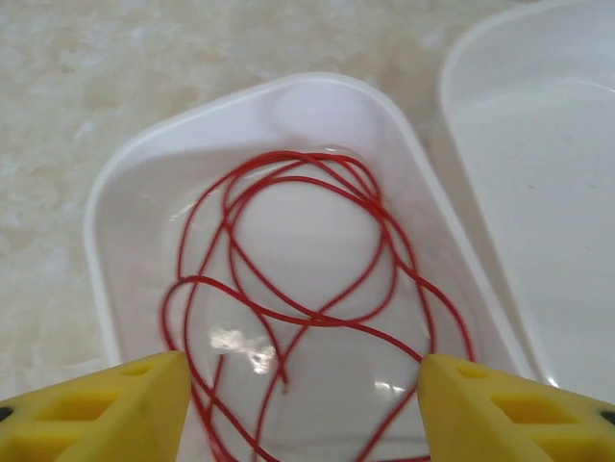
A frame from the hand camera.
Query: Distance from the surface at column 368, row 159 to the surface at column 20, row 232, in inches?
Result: Approximately 9.1 inches.
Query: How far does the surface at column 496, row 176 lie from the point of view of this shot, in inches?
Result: Close to 9.2 inches.
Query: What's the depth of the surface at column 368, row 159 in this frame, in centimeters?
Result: 22.2 centimeters or so.
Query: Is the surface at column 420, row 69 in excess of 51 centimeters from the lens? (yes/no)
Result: no
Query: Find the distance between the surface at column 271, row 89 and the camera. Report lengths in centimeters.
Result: Close to 18.9 centimeters.
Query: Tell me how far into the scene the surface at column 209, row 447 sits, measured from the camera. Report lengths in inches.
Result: It's 8.2 inches away.
